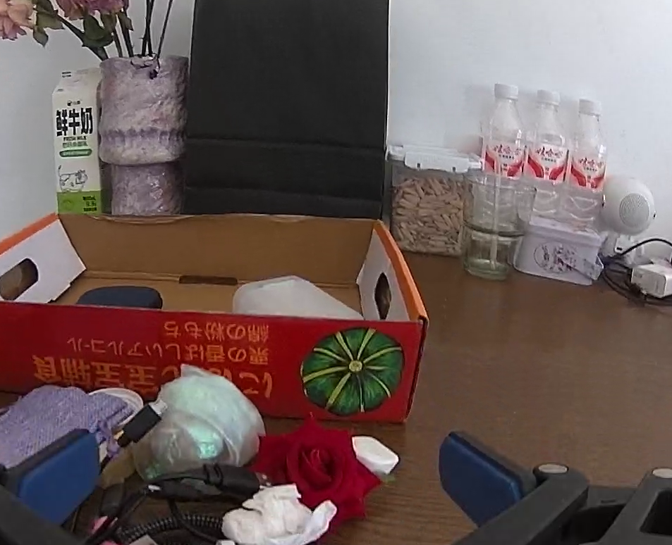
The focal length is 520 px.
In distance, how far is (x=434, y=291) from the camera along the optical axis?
54.2cm

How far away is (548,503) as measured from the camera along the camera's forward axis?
75mm

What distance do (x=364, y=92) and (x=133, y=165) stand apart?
32.0 centimetres

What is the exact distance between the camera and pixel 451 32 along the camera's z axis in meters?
0.66

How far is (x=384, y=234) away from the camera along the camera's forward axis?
45.6cm

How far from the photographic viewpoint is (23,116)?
2.532 ft

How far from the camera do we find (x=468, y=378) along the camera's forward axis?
0.38 m

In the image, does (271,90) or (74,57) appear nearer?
(271,90)

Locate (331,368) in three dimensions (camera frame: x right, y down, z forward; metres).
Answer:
(-0.002, 0.055, 0.298)

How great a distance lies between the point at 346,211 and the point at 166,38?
0.39m

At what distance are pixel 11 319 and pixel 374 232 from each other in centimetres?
32.3

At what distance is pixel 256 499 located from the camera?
0.643 ft

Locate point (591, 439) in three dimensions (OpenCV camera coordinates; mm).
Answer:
(173, 106, 308)

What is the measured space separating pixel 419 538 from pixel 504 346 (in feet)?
0.78

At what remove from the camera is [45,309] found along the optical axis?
27.7cm

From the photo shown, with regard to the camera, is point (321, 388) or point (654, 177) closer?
point (321, 388)

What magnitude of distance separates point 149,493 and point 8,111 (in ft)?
2.81

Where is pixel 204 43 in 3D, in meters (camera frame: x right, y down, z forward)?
(-0.158, -0.294, 0.607)

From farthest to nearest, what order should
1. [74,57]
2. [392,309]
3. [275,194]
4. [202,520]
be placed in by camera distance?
[74,57] → [275,194] → [392,309] → [202,520]

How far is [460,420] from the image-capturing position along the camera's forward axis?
325mm

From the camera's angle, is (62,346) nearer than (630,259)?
Yes

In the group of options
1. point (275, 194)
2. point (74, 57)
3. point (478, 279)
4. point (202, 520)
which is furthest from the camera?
point (74, 57)

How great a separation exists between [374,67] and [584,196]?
32.8cm
